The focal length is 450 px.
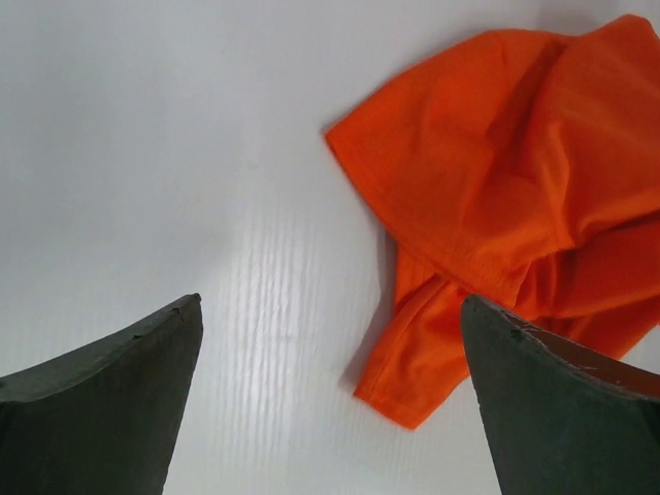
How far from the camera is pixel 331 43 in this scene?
0.242 meters

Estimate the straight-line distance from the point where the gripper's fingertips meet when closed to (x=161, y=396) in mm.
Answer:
59

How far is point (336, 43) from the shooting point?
243mm

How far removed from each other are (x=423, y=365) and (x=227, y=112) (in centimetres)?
18.2

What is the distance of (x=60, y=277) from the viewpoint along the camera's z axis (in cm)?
18.7

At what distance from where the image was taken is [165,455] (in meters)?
0.117

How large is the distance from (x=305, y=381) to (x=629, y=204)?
21.0cm

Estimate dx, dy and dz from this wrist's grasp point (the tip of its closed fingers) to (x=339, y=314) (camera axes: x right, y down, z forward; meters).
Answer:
(0.006, 0.019, 0.109)

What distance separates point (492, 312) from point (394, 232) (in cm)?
13.7

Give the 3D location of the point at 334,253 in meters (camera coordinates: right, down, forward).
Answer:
(0.003, 0.003, 0.253)

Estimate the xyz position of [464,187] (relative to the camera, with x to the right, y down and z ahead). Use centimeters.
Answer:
(8.0, -3.6, 26.2)

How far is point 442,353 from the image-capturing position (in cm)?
27.2

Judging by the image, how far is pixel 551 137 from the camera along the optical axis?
26.1 cm

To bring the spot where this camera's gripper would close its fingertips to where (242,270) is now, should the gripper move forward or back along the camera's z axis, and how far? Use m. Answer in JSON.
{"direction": "forward", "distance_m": 0.077}

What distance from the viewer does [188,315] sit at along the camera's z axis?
0.441 ft

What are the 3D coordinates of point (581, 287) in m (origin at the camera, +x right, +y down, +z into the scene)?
(0.158, 0.025, 0.276)

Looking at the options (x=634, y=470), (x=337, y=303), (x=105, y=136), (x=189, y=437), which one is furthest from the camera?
(x=337, y=303)

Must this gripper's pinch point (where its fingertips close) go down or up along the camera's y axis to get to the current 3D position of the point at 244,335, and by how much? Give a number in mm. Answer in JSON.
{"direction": "down", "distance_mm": 26}

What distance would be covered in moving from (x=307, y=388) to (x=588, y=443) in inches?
7.55

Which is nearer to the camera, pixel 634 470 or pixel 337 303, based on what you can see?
pixel 634 470

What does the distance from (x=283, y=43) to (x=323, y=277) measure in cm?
12.6

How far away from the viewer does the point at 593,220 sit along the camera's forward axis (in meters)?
0.259

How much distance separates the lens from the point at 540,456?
0.091 meters

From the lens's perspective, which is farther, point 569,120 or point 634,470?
point 569,120

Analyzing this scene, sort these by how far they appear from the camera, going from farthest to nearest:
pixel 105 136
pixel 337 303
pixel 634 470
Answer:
1. pixel 337 303
2. pixel 105 136
3. pixel 634 470

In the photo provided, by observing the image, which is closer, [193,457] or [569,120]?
[193,457]

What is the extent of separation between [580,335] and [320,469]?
19.0 centimetres
